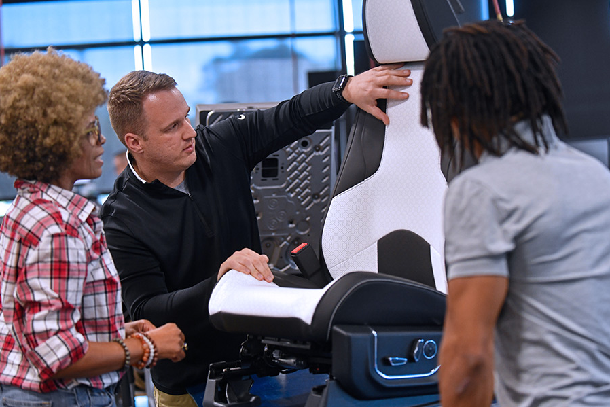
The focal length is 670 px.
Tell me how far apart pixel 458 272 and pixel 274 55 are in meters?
6.79

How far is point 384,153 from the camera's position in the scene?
174 cm

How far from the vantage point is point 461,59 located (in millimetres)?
830

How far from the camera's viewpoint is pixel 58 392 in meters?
1.02

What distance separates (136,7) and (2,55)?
4.32 meters

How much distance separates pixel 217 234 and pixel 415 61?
66cm

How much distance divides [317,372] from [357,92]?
750mm

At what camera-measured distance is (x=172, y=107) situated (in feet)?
5.49

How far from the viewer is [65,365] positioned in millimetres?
966

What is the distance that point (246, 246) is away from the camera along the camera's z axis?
5.87 feet

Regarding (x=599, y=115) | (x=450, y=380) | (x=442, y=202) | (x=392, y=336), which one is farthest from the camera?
(x=599, y=115)

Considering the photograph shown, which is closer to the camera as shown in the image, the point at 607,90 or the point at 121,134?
the point at 121,134

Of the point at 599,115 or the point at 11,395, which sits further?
the point at 599,115

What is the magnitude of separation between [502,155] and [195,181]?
3.49ft

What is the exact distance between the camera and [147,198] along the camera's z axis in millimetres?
1674

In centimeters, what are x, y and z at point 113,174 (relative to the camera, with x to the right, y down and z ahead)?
(-201, -31, 705)

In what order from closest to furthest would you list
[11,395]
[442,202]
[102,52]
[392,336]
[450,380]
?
[450,380], [11,395], [392,336], [442,202], [102,52]

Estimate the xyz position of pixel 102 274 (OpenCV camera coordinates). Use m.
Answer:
(-0.32, 0.11, 1.05)

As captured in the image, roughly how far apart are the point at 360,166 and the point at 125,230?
0.61m

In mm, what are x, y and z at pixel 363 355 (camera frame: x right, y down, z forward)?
(100, 262, 1158)

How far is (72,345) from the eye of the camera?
96 cm

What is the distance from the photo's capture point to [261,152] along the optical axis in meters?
1.89

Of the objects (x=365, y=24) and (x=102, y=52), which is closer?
(x=365, y=24)
